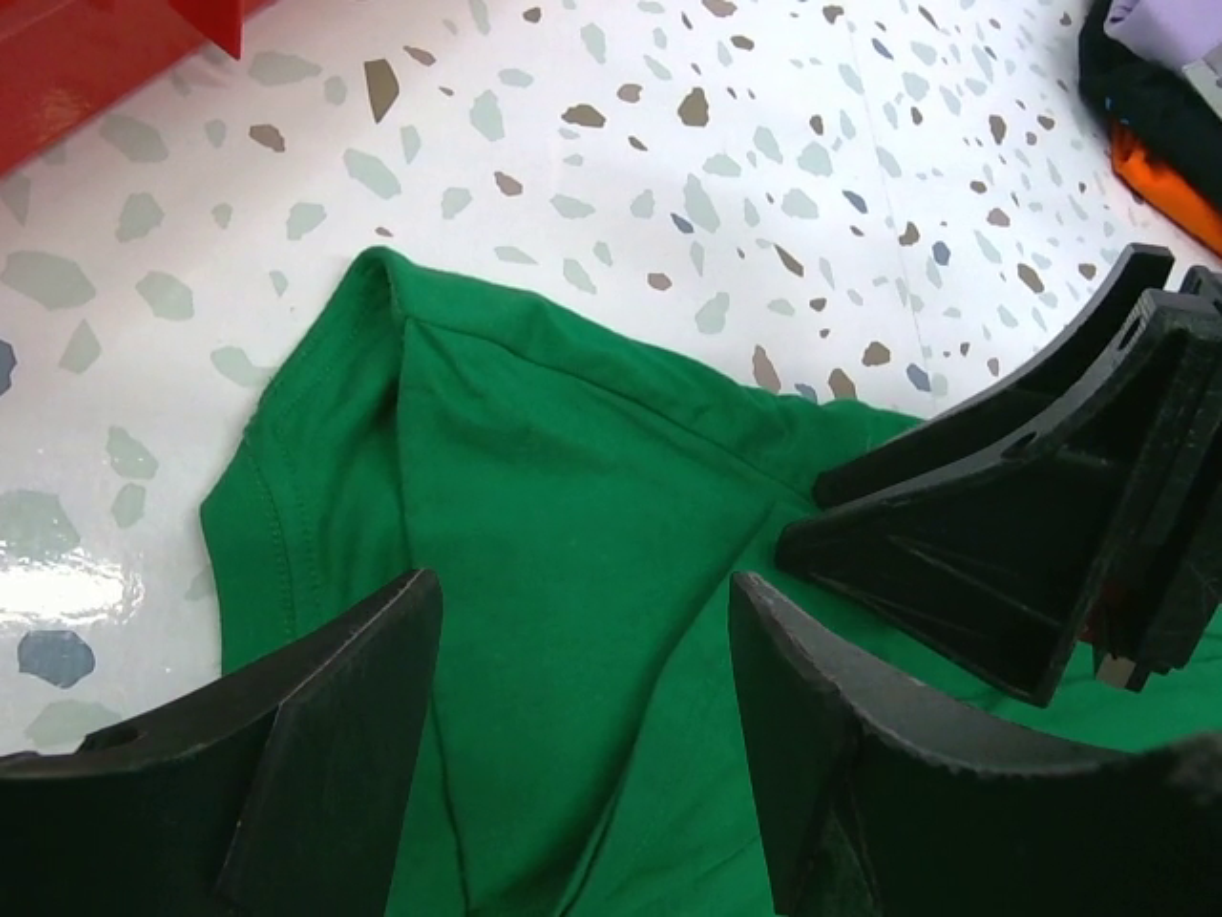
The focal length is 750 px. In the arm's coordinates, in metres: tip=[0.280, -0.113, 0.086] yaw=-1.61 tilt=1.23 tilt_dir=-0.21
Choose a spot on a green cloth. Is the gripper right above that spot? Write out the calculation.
Green cloth: at (583, 478)
Going straight down, the gripper lands at: (484, 630)
Error right in the image ≈ 0.028 m
Error up in the image ≈ 0.048 m
Image right, in the arm's axes = (cos(yaw), sin(yaw)) = (cos(-1.61), sin(-1.61)) = (-0.039, -0.999)
Image up, in the arm's axes = (-sin(yaw), cos(yaw)) = (0.999, -0.039)
Move = error right × image right + error up × image up = 0.028 × (-0.039, -0.999) + 0.048 × (0.999, -0.039) = (0.047, -0.030) m
Goal = tip + move = (0.280, -0.113) + (0.047, -0.030) = (0.327, -0.143) m
Length of the move = √(0.047² + (-0.030)²) = 0.056 m
Lined up (within 0.02 m)? 0.056 ≥ 0.02, so no
